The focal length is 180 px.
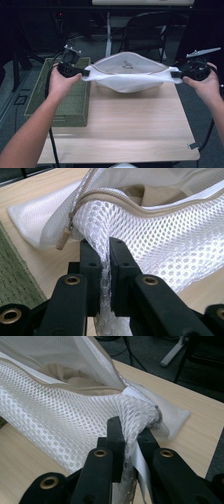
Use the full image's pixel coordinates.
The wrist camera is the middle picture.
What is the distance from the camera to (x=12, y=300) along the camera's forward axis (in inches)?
11.99

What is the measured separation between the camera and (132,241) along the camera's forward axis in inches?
6.46

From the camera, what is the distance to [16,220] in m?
0.370

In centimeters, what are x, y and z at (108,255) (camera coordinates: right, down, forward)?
(-0.2, 0.2, 10.2)

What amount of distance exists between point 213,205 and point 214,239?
0.189 ft

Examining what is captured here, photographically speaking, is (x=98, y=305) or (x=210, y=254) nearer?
(x=98, y=305)

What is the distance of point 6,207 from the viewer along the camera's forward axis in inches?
14.90

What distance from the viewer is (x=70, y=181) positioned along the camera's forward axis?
1.507 feet

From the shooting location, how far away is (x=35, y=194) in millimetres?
414

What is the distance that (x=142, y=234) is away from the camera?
169 millimetres

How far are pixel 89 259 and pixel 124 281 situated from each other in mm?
20

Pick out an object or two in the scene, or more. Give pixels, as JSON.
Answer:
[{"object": "mesh", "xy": [164, 232]}]

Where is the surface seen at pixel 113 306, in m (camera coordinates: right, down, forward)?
(0.001, 0.026, 0.089)

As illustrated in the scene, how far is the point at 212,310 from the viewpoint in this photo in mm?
66

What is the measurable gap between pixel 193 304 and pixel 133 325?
0.368 metres

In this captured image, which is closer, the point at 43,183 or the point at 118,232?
the point at 118,232

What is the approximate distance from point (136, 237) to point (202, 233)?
64 mm

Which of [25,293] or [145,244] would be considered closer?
[145,244]
